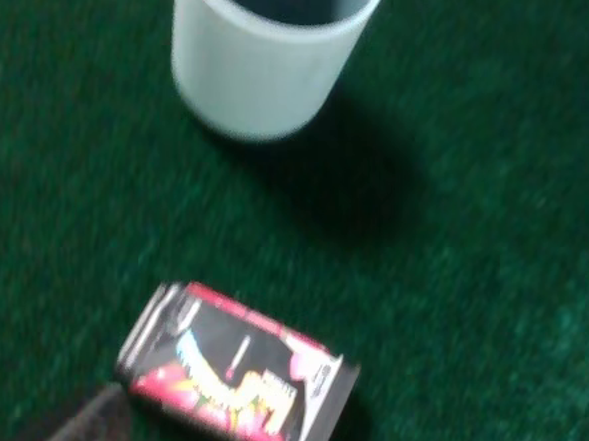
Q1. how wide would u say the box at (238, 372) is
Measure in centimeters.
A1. 4.4 centimeters

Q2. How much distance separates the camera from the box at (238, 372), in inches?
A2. 11.1 inches

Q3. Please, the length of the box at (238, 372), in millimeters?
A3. 78 millimeters

